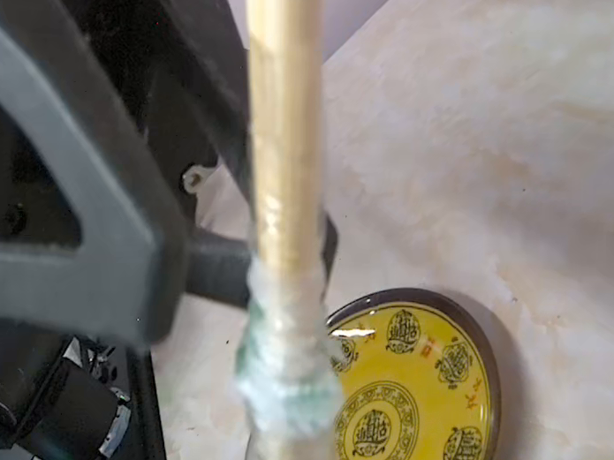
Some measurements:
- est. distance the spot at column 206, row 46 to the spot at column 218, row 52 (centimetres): 0.3
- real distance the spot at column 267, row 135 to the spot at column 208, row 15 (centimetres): 7.4
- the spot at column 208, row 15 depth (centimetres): 12.6
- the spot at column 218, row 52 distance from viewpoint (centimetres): 11.5
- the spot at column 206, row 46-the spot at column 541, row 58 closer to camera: spot at column 206, row 46
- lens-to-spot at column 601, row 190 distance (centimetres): 32.6
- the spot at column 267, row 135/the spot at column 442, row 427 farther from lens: spot at column 442, row 427
